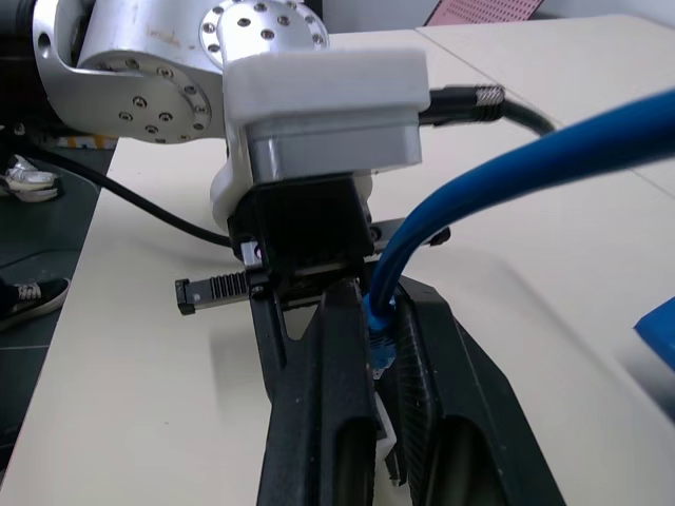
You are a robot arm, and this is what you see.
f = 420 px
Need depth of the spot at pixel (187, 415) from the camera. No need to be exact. 17 centimetres
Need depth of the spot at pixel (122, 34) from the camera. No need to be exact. 14 centimetres
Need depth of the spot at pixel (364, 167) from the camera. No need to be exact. 10 centimetres
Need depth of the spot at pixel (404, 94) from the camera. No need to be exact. 9 centimetres
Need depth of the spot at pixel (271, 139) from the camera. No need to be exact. 9 centimetres
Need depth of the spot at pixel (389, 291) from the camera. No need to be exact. 8 centimetres
